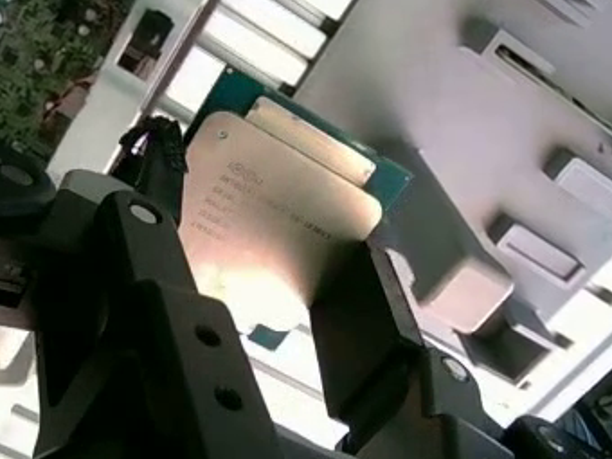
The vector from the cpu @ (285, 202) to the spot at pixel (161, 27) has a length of 0.08 m.
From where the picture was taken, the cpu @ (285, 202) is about 0.15 m away.
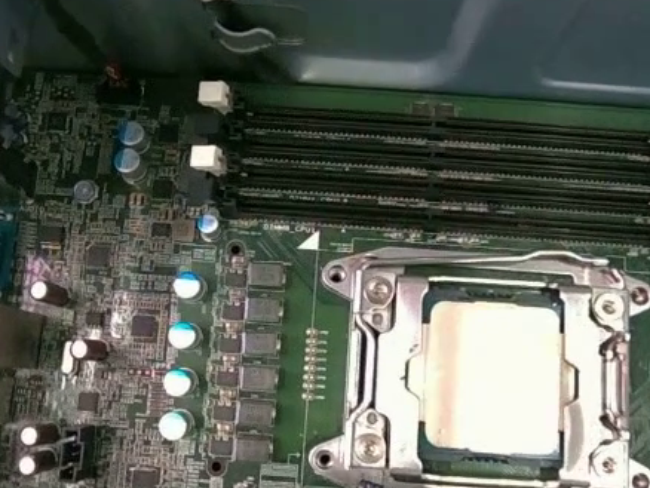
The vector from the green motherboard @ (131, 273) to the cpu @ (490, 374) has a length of 0.11 m.
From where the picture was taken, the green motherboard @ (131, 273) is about 0.18 m away.
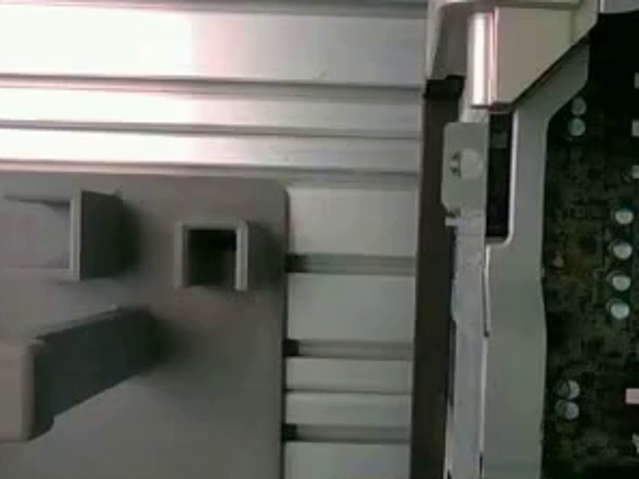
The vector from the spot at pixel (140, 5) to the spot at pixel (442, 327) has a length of 0.20 m.
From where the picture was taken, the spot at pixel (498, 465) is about 0.22 m away.
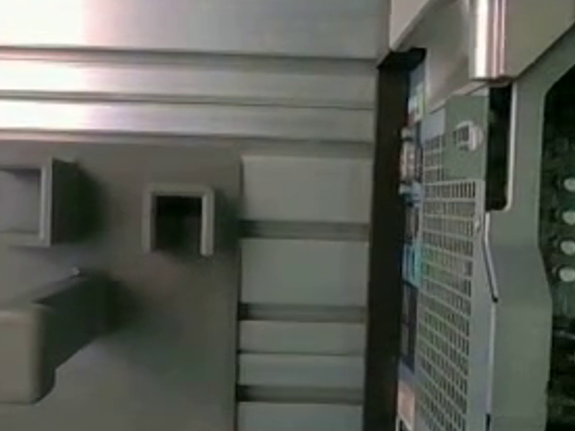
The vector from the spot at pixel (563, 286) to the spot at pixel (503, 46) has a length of 0.18 m.
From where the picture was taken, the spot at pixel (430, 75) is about 0.34 m away.
